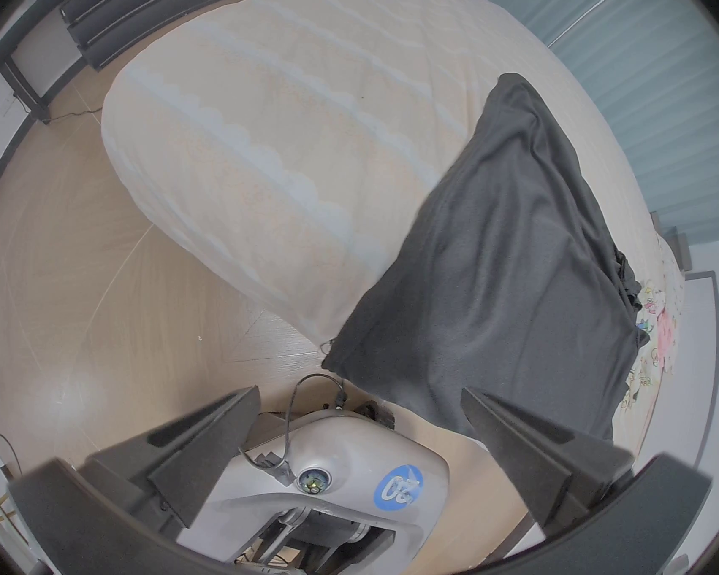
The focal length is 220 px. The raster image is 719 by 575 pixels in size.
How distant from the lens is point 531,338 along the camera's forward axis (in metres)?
0.154

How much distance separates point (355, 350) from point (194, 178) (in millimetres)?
150

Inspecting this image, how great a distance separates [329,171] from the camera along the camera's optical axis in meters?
0.125

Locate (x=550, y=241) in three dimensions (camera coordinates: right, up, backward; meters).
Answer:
(0.187, 0.044, -0.170)

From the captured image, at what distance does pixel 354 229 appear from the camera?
0.128 m

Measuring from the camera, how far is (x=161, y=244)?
1.475 ft

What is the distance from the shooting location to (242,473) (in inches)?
9.76

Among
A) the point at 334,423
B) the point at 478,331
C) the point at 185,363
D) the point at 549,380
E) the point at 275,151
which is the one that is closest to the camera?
the point at 275,151

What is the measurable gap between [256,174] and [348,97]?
0.309 feet

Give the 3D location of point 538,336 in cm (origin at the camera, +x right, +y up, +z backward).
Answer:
(15.6, -4.3, -15.7)

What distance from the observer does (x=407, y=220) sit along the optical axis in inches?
5.38

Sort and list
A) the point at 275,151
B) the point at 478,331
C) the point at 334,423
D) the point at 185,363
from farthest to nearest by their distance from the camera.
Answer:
1. the point at 185,363
2. the point at 334,423
3. the point at 478,331
4. the point at 275,151

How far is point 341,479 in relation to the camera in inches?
10.38

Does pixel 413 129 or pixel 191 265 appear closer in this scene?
pixel 413 129

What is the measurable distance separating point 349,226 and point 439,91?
0.573 ft

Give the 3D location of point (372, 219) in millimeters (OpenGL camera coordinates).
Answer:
(8, 42, -130)

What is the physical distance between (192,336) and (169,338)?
0.227 feet

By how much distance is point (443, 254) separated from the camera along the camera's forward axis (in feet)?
0.430

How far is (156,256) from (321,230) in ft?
1.980

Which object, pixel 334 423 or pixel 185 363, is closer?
pixel 334 423

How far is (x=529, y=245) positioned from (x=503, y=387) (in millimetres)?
119

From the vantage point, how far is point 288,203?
11.9 centimetres

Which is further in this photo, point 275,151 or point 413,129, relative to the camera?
point 413,129
